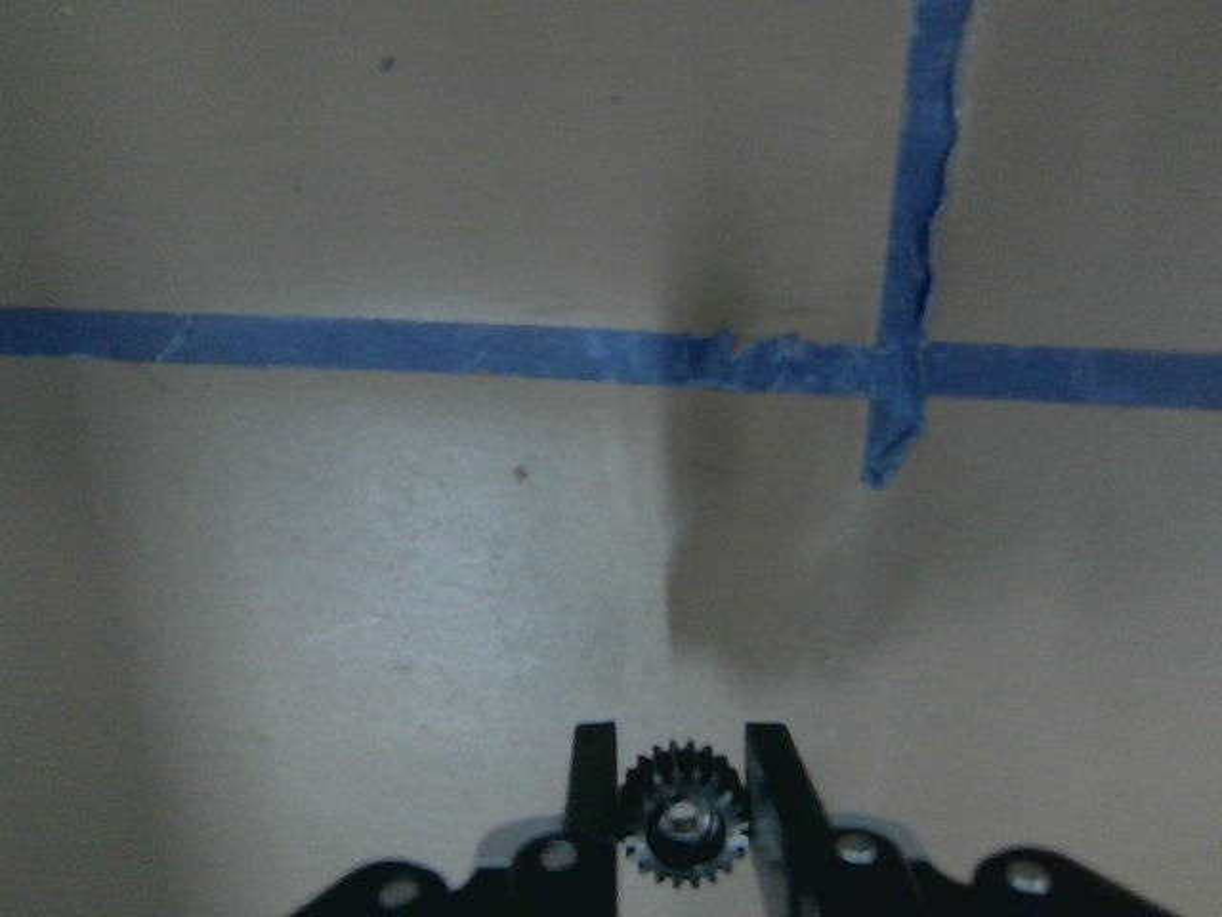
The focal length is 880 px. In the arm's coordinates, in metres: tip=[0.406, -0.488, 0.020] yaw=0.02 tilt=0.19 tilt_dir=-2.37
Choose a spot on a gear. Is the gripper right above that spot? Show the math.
Gear: at (680, 797)
Spot straight below the gripper: (682, 784)
Offset right in the picture ≈ 0.001 m
Offset up in the picture ≈ 0.002 m
Picture right, in the arm's axes = (cos(yaw), sin(yaw)) = (cos(0.02), sin(0.02)) = (1.000, 0.020)
Picture up, in the arm's axes = (-sin(yaw), cos(yaw)) = (-0.020, 1.000)
Move = offset right × picture right + offset up × picture up = 0.001 × (1.000, 0.020) + 0.002 × (-0.020, 1.000) = (0.001, 0.002) m
New position = tip + move = (0.406, -0.488) + (0.001, 0.002) = (0.407, -0.486) m
Distance to move = √(0.001² + 0.002²) = 0.002 m
Lined up (within 0.02 m)? 0.002 < 0.02, so yes
